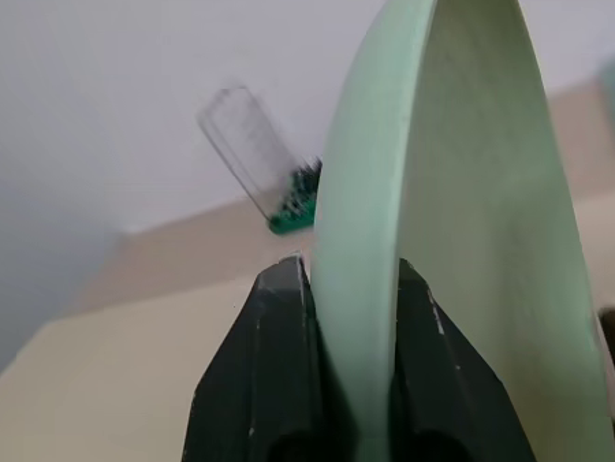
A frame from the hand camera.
further back: the surface at x=267, y=107 or the surface at x=496, y=116: the surface at x=267, y=107
true distance the surface at x=518, y=171 to the surface at x=267, y=107: 489 mm
lens-to-surface at x=518, y=171 distance: 191 mm
distant one of the surface at x=521, y=63, the surface at x=361, y=317: the surface at x=521, y=63
camera-nearest of the surface at x=59, y=182 and the surface at x=369, y=190: the surface at x=369, y=190
3D dist the surface at x=369, y=190 to the surface at x=521, y=63: 126 mm
